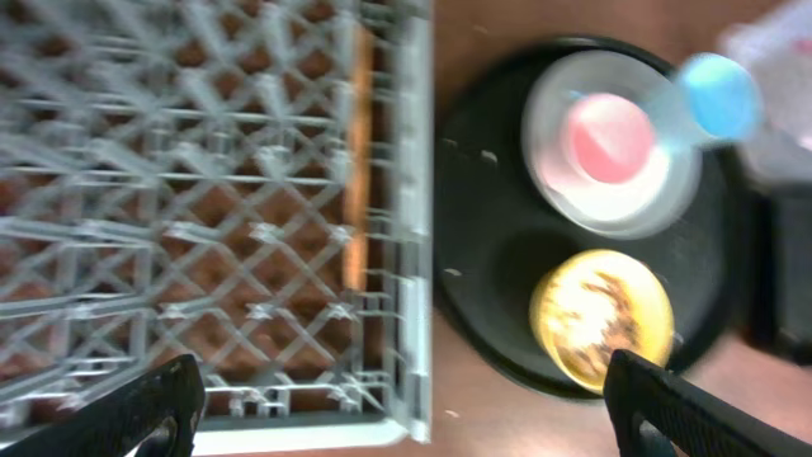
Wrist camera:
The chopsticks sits 11 in from the gripper's fingertips.
